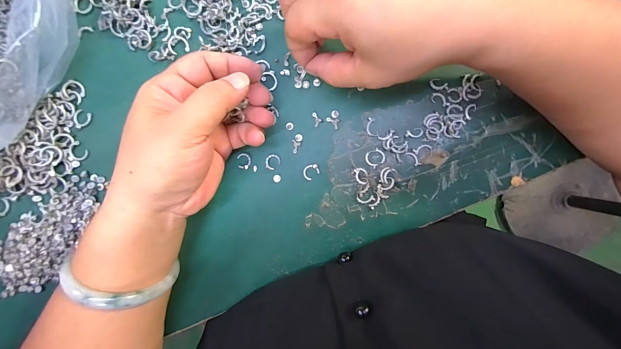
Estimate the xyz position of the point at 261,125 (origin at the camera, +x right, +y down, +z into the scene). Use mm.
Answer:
(-35, -35, 198)

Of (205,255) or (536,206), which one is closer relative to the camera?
(205,255)

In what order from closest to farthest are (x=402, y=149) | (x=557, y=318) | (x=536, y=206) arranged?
(x=557, y=318)
(x=402, y=149)
(x=536, y=206)

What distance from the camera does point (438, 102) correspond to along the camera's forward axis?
224mm

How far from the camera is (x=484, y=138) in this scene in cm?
22.3

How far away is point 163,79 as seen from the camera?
0.565 ft

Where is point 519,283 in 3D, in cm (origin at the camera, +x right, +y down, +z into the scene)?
(12.3, 6.4, 16.5)

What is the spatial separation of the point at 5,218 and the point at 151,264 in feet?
0.563

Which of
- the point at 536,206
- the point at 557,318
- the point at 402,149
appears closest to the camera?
the point at 557,318

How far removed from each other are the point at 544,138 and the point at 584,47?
0.098m

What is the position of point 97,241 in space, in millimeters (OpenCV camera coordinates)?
(-124, 39, 164)

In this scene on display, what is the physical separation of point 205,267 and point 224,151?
0.103 meters

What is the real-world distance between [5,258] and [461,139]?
0.396 meters

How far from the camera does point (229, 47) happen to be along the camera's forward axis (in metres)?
0.224

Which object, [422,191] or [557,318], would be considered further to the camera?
[422,191]

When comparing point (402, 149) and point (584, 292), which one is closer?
point (584, 292)

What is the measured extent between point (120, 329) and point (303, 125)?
18.8 centimetres

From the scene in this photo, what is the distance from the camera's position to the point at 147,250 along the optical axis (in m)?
0.177

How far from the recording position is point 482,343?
145 millimetres

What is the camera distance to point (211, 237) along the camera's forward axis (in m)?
0.234

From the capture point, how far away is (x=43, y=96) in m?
0.228

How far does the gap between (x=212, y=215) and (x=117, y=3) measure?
186 mm

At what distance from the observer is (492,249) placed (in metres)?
0.190
